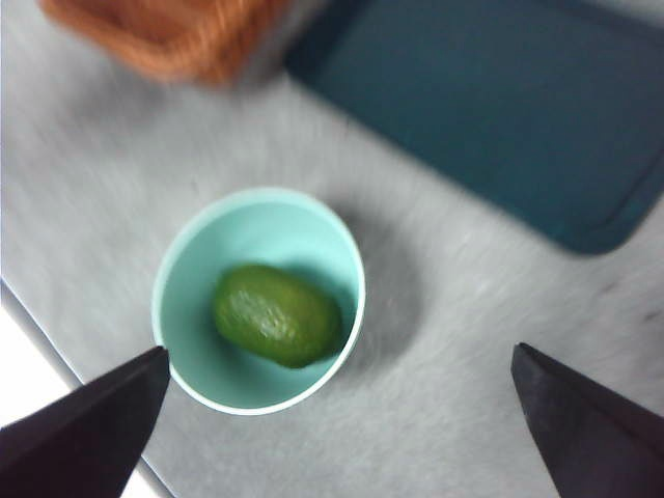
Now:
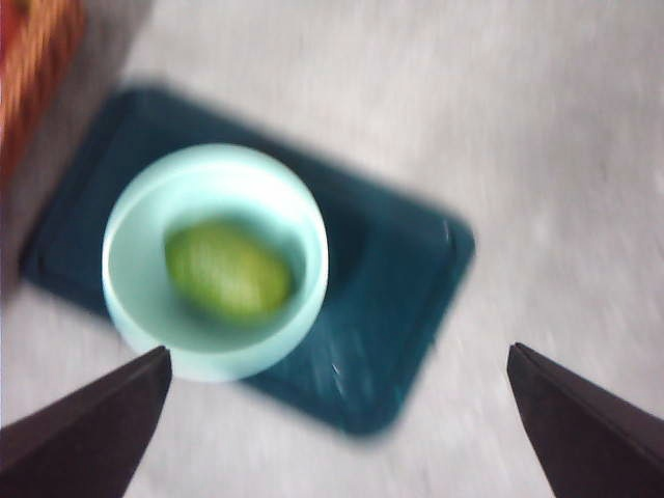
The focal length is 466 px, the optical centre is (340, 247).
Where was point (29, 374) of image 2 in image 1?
[274, 133]
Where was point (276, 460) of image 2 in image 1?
[481, 244]
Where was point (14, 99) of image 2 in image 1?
out of view
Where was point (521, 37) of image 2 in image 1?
out of view
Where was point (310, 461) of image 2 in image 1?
[518, 253]
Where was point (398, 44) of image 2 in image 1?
out of view
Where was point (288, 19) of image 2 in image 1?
out of view
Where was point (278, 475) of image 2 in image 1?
[480, 259]
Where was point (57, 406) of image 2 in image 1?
on the gripper
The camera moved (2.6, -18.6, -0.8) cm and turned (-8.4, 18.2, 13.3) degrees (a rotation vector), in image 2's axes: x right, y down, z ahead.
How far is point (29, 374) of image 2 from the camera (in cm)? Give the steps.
In image 1: (274, 133)
Lens distortion: small
With the camera's turn undone = (274, 133) rotated by (8.4, -18.2, -13.3) degrees = (64, 80)
Parallax in y = 80 - 374 = -294 px
Pixels from centre = 80 - 247 = -167 px
Depth = (focal length · move down - pixels from centre · move ahead) / parallax = (466 · (-18.6) - (-167) · (-0.8)) / (-294) = (-8667.6 - 133.6) / (-294) = -8801.2 / (-294) = 29.9 cm
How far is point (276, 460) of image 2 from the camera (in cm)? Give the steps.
In image 1: (481, 244)
Lens distortion: small
With the camera's turn undone = (481, 244) rotated by (8.4, -18.2, -13.3) degrees = (319, 162)
Parallax in y = 162 - 460 = -298 px
Pixels from centre = 162 - 247 = -85 px
Depth = (focal length · move down - pixels from centre · move ahead) / parallax = (466 · (-18.6) - (-85) · (-0.8)) / (-298) = (-8667.6 - 68) / (-298) = -8735.6 / (-298) = 29.3 cm
